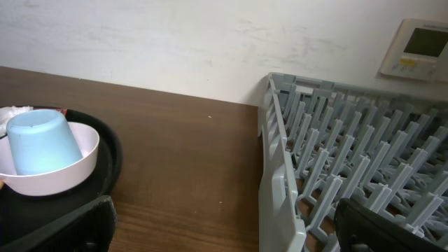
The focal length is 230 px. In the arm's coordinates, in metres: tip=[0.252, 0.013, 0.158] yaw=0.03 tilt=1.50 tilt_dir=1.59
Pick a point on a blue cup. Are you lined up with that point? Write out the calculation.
Blue cup: at (45, 151)
Spot straight below the gripper: below the image
Offset right in the image ≈ -0.194 m
Offset up in the image ≈ 0.146 m
Image right, in the arm's axes = (cos(yaw), sin(yaw)) = (cos(0.03), sin(0.03)) = (1.000, 0.030)
Image up, in the arm's axes = (-sin(yaw), cos(yaw)) = (-0.030, 1.000)
Move = offset right × image right + offset up × image up = -0.194 × (1.000, 0.030) + 0.146 × (-0.030, 1.000) = (-0.198, 0.140) m
Target = tip + move = (0.252, 0.013) + (-0.198, 0.140) = (0.054, 0.153) m
Distance to move = √((-0.198)² + 0.140²) = 0.242 m
Lined up (within 0.02 m)? 0.242 ≥ 0.02, so no
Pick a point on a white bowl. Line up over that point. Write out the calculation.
White bowl: at (45, 184)
Spot straight below the gripper: below the image
Offset right in the image ≈ -0.191 m
Offset up in the image ≈ 0.130 m
Image right, in the arm's axes = (cos(yaw), sin(yaw)) = (cos(0.03), sin(0.03)) = (1.000, 0.030)
Image up, in the arm's axes = (-sin(yaw), cos(yaw)) = (-0.030, 1.000)
Move = offset right × image right + offset up × image up = -0.191 × (1.000, 0.030) + 0.130 × (-0.030, 1.000) = (-0.195, 0.124) m
Target = tip + move = (0.252, 0.013) + (-0.195, 0.124) = (0.057, 0.137) m
Distance to move = √((-0.195)² + 0.124²) = 0.231 m
Already lined up (within 0.02 m)? 0.231 ≥ 0.02, so no
